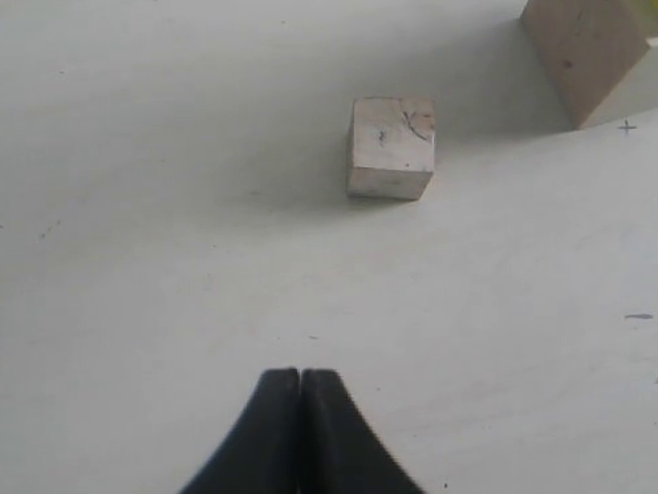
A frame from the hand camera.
- The spot at (504, 11) and the spot at (185, 182): distance in cm?
- approximately 21.3 centimeters
- Guess how far the spot at (365, 250) is from the lens. I need it in cm.
- approximately 34.4 centimeters
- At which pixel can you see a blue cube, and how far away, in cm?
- not in frame
- what depth is the small cube at
I need it in cm.
- approximately 31.9 centimeters
